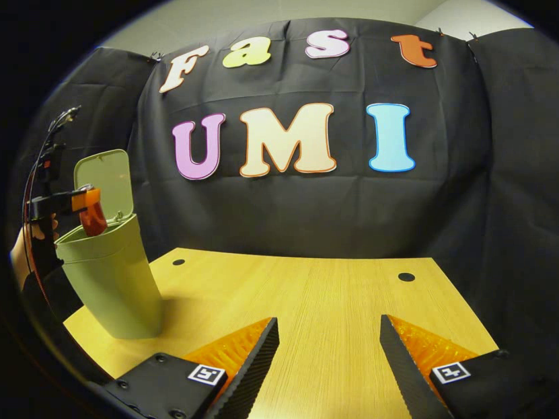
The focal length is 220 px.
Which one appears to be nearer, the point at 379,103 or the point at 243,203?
the point at 379,103

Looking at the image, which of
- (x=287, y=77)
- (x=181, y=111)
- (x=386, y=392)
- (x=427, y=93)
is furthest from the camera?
(x=181, y=111)

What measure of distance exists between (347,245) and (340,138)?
42.9 centimetres

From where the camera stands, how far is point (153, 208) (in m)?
0.994

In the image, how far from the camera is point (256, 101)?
0.778 m

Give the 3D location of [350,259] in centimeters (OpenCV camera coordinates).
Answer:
(24.7, 19.8, 73.1)

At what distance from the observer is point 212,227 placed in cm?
90.0

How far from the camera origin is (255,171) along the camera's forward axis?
812mm

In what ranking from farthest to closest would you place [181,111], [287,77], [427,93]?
[181,111] → [287,77] → [427,93]

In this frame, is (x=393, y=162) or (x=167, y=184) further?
(x=167, y=184)

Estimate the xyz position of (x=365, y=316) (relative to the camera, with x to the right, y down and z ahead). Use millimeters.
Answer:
(187, 270, 414)

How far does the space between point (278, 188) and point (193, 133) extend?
48.1cm

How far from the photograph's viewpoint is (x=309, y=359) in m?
0.306

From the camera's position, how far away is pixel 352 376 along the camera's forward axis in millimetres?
249

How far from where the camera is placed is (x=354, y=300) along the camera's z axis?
48.6 centimetres

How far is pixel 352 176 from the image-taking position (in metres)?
0.716

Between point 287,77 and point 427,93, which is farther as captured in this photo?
point 287,77

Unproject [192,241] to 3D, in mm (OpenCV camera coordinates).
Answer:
(-396, 144, 937)

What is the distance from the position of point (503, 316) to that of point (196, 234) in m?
1.328

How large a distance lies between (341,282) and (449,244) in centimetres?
47.0

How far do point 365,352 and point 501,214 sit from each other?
729 millimetres

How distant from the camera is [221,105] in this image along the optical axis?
818 mm

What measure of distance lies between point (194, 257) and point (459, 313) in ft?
3.020
